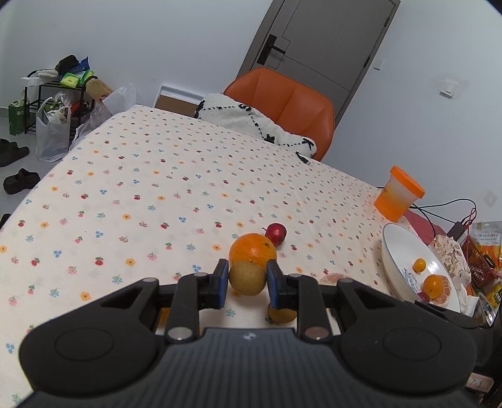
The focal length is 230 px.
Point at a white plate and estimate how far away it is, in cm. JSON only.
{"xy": [401, 247], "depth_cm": 34.8}
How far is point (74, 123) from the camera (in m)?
1.196
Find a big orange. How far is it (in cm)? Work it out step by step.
Position in the image: (255, 248)
Endpoints: (230, 247), (276, 254)
Size in pixels = √((276 - 230)² + (254 - 247)²) = 47 px
Actual size ≈ 3.7 cm
Depth = focal length · actual size / size in pixels = 230 · 3.7 / 47 = 18.1 cm
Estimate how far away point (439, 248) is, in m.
0.420
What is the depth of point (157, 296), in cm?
9.1
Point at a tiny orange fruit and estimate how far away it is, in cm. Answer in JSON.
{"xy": [433, 284], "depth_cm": 26.9}
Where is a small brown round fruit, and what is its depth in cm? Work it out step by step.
Position in the image: (246, 276)
Endpoints: (240, 293), (254, 264)
Size in pixels = √((254 - 240)² + (293 - 264)²) = 32 px
Actual size ≈ 2.1 cm
Depth = focal length · actual size / size in pixels = 230 · 2.1 / 32 = 15.1 cm
